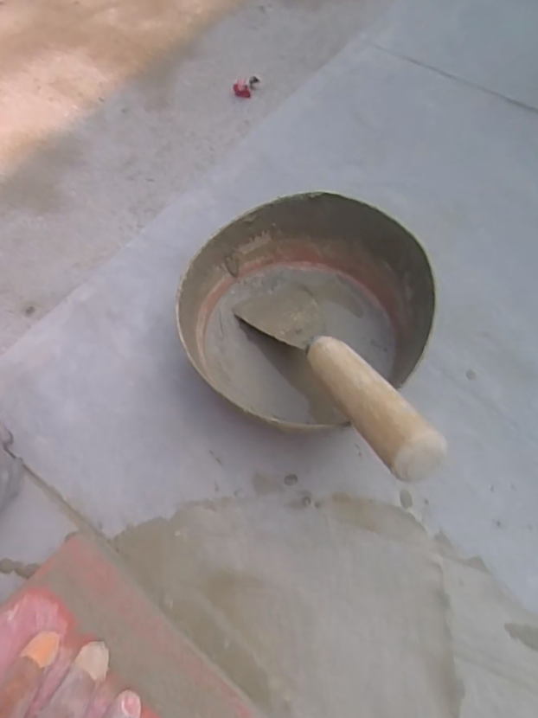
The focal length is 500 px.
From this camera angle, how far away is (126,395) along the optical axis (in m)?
0.401

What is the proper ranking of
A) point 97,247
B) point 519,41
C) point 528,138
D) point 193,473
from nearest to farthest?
point 193,473, point 97,247, point 528,138, point 519,41

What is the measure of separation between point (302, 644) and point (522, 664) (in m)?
0.137

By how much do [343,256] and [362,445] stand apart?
165 millimetres

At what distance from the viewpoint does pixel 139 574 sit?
0.339 meters

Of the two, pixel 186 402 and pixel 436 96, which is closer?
pixel 186 402

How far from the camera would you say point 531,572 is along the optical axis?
33.7cm

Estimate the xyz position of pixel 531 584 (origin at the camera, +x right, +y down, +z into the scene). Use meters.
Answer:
(0.175, 0.150, 0.333)

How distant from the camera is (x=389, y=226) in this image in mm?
391

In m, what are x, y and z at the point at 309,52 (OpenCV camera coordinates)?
(0.050, -0.382, 0.623)

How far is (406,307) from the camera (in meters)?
0.396

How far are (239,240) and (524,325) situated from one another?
0.254 meters

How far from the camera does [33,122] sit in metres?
0.573

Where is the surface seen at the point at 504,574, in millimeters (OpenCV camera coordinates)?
(158, 145, 335)

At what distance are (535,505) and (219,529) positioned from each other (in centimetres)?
22.7

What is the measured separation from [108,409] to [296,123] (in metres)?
0.375

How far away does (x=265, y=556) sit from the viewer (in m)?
0.346

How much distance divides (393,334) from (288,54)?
1.358ft

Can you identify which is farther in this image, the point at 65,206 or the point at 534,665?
the point at 65,206

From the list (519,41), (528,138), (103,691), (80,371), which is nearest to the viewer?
(103,691)

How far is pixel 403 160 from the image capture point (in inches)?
20.65

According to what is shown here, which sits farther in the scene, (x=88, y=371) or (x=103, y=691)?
(x=88, y=371)

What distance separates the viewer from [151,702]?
0.948 feet
